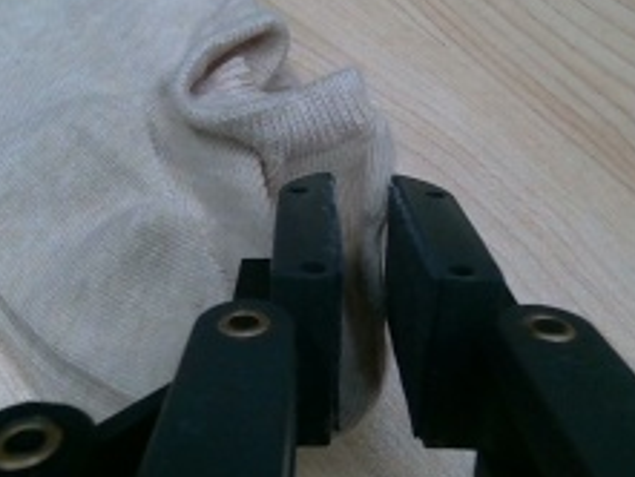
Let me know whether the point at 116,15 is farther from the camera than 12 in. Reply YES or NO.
NO
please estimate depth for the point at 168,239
approx. 4.1 in
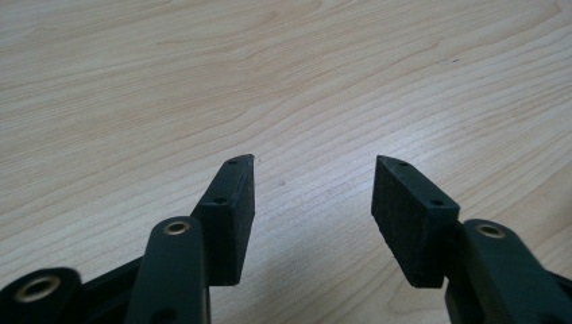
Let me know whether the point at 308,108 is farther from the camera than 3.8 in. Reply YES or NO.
YES
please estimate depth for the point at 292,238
approx. 5.5 in
